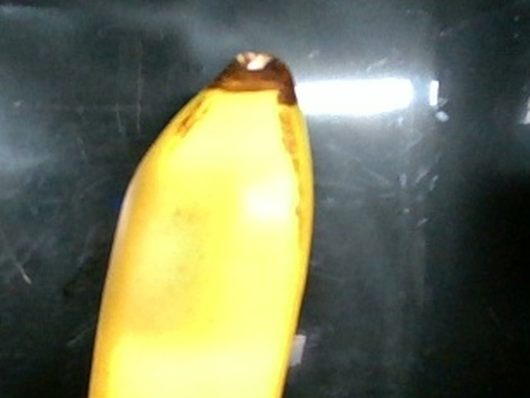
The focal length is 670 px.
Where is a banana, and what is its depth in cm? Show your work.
Position in the image: (207, 274)
Edges: (96, 343), (284, 376)
Size in the image = sqrt((284 - 96)^2 + (376 - 343)^2) = 191 px
True size: about 3.3 cm
Depth = focal length * true size / size in the image = 670 * 3.3 / 191 = 11.6 cm
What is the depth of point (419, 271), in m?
0.159
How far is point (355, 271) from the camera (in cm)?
15.7
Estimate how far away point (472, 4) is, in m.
0.152
